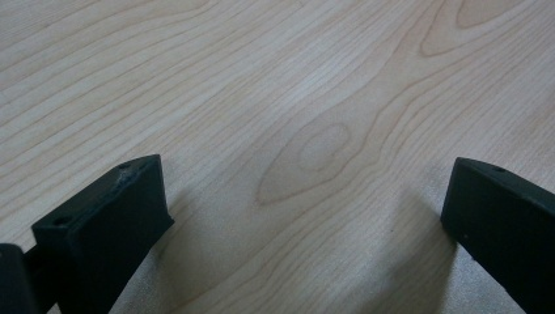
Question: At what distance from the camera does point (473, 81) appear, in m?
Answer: It's about 0.118m away.

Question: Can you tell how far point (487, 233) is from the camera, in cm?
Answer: I'd say 7.0cm.

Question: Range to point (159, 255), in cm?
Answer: 8.9cm from the camera.

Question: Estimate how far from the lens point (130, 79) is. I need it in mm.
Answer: Maybe 118mm.

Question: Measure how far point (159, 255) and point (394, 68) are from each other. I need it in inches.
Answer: Just about 4.6in.

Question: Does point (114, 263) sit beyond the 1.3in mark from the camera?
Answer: yes

